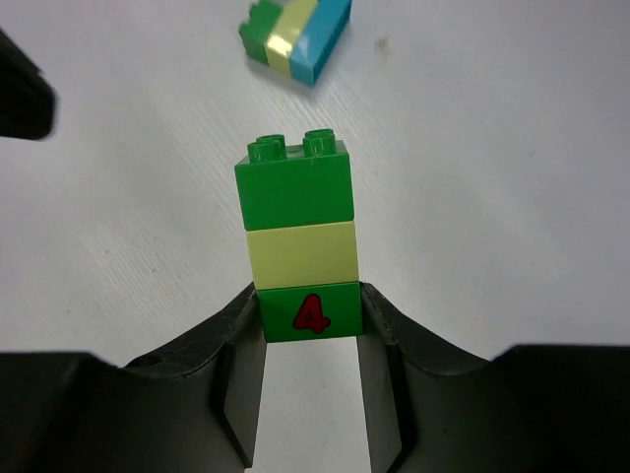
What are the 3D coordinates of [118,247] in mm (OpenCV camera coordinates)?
(-147, 10, 294)

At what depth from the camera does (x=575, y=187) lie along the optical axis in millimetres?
292

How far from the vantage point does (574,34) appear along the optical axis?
0.30 metres

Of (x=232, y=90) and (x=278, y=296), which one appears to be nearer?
(x=278, y=296)

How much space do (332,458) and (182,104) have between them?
0.953ft

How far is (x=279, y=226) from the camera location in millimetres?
111

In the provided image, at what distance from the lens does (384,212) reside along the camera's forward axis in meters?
0.29

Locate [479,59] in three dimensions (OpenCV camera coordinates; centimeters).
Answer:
(13.0, -13.5, 29.6)

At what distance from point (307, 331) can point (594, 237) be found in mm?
274

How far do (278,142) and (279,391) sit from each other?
0.23m

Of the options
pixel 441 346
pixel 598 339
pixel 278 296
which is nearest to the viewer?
pixel 441 346

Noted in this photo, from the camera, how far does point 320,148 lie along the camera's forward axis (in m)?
0.11

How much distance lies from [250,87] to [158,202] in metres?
0.11

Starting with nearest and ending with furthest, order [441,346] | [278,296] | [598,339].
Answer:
1. [441,346]
2. [278,296]
3. [598,339]

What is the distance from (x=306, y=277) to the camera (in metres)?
0.12

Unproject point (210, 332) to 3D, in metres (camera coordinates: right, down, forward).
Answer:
(-0.024, 0.023, 0.093)

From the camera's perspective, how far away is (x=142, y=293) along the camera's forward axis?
0.29 metres

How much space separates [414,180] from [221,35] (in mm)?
187

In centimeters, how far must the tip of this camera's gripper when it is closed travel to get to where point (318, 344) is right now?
15.3

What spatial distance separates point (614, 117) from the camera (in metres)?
0.29

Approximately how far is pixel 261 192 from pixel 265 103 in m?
0.21

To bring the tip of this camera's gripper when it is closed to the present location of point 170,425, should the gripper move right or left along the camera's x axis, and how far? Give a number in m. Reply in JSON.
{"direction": "left", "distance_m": 0.020}

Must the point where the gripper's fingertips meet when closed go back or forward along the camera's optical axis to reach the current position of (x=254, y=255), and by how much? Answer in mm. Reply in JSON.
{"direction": "back", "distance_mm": 35}

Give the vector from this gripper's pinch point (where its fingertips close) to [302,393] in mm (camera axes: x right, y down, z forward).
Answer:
(-7, 97, 139)

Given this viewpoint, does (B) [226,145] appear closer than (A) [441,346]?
No

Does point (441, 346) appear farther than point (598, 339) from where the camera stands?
No

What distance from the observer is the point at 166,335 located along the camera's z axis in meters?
0.29
